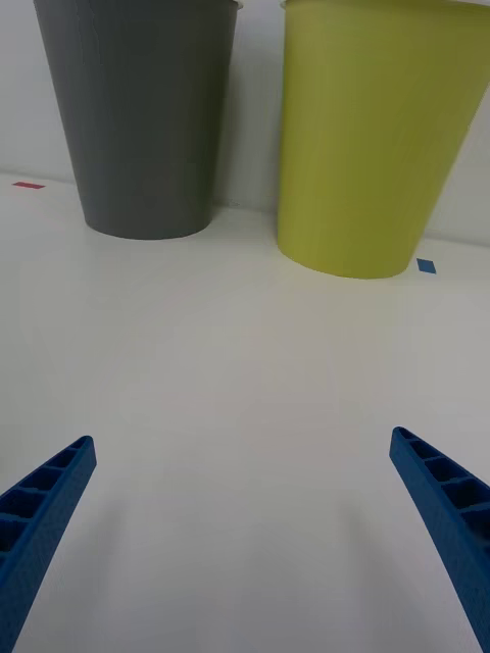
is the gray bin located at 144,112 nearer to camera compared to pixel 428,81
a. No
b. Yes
a. No
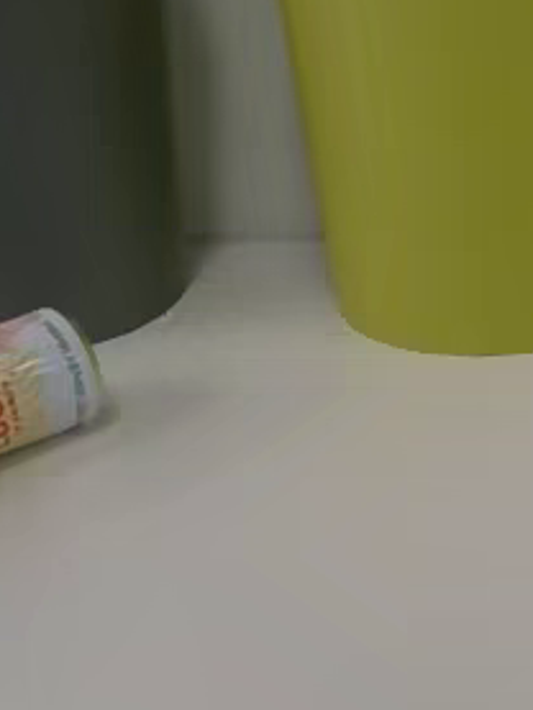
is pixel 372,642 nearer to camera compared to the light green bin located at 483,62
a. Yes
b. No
a. Yes
